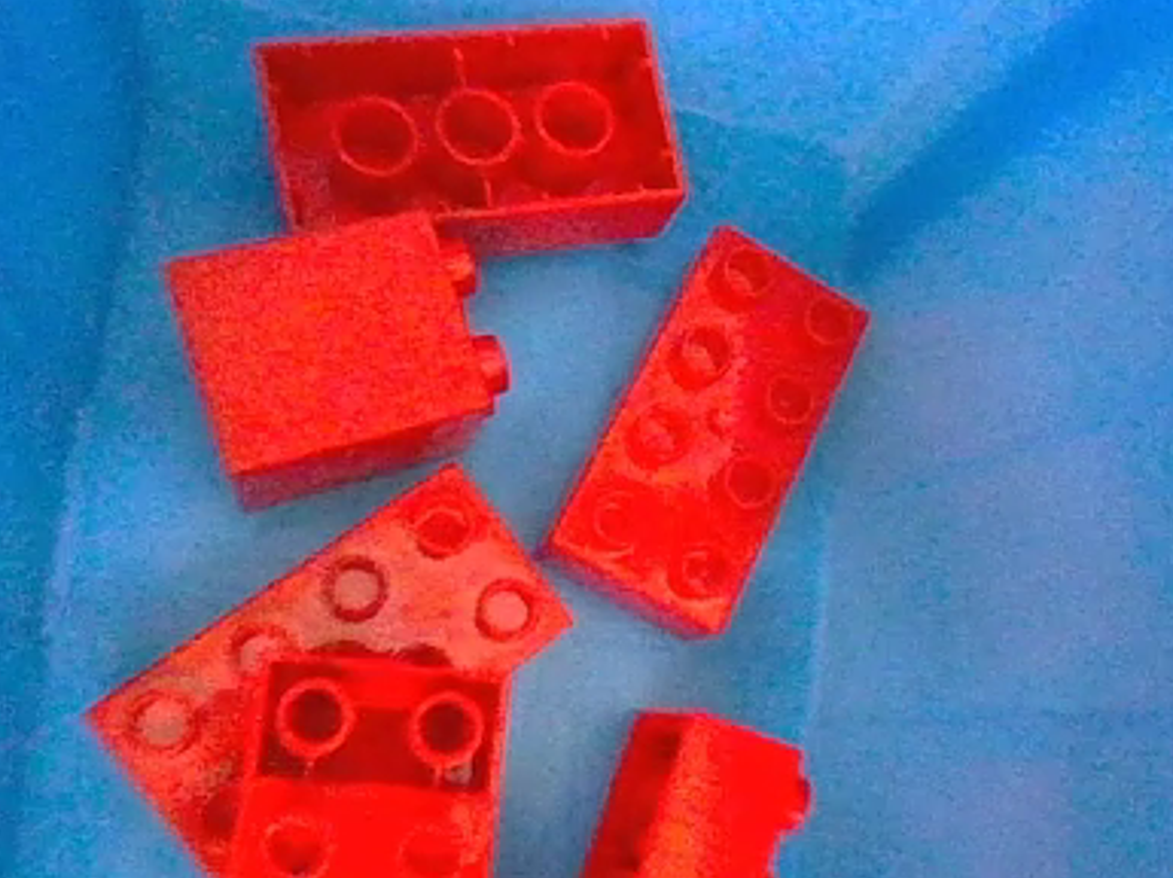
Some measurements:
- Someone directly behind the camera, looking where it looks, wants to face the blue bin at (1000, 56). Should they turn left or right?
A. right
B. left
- A
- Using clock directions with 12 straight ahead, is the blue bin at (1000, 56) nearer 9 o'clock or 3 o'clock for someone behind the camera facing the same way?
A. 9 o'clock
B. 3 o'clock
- B
